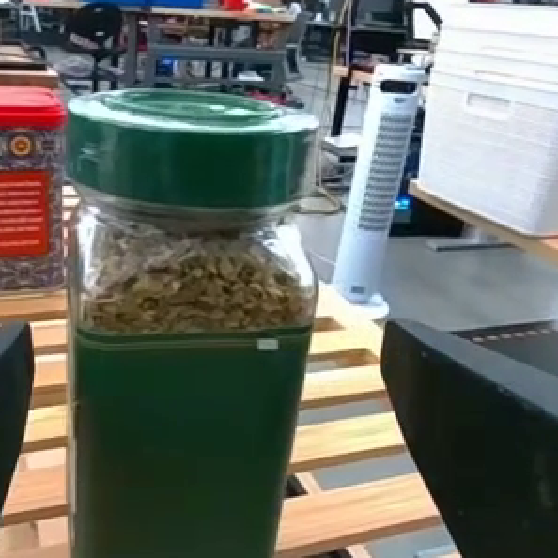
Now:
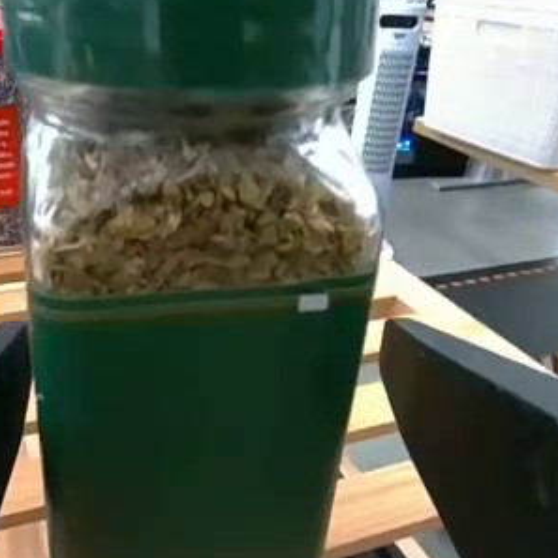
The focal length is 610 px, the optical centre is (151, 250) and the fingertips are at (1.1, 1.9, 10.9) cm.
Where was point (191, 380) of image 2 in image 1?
[191, 396]
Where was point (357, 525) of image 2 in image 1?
[318, 531]
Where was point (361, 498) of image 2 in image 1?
[322, 511]
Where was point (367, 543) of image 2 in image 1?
[324, 546]
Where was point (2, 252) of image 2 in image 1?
[27, 294]
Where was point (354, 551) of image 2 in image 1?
[311, 552]
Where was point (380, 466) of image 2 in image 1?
[340, 488]
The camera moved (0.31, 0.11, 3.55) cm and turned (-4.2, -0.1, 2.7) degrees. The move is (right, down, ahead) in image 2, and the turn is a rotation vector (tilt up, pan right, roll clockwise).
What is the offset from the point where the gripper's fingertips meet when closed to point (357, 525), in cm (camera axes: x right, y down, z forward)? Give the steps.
Match in image 1: (318, 531)
Lens distortion: small
With the camera's turn undone = (318, 531) rotated by (4.2, 0.1, -2.7) degrees = (326, 471)
Parallax in y = 471 - 525 = -54 px
Pixels from centre = 471 - 250 = 221 px
Depth = (focal length · move down - pixels from centre · move ahead) / parallax = (610 · 0.11 - 221 · 3.55) / (-54) = (67.1 - 784.55) / (-54) = -717.45 / (-54) = 13.3 cm
Right of the camera = (x - centre x) · depth / focal length = (357 - 151) · 13.3 / 610 = 4.5 cm
Down from the camera = (y - centre y) · depth / focal length = (525 - 250) · 13.3 / 610 = 6.0 cm
Offset = (right, down, depth) - fingertips = (4.5, 6.0, 13.3) - (1.1, 1.9, 10.9) = (3.4, 4.1, 2.4) cm
Between the fingers? no
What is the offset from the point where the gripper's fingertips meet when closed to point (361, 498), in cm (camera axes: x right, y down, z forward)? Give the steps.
Match in image 1: (322, 511)
Lens distortion: small
With the camera's turn undone = (322, 511) rotated by (4.2, 0.1, -2.7) degrees = (329, 452)
Parallax in y = 452 - 498 = -46 px
Pixels from centre = 452 - 250 = 202 px
Depth = (focal length · move down - pixels from centre · move ahead) / parallax = (610 · 0.11 - 202 · 3.55) / (-46) = (67.1 - 717.1) / (-46) = -650 / (-46) = 14.1 cm
Right of the camera = (x - centre x) · depth / focal length = (361 - 151) · 14.1 / 610 = 4.9 cm
Down from the camera = (y - centre y) · depth / focal length = (498 - 250) · 14.1 / 610 = 5.7 cm
Offset = (right, down, depth) - fingertips = (4.9, 5.7, 14.1) - (1.1, 1.9, 10.9) = (3.8, 3.8, 3.2) cm
Between the fingers? no
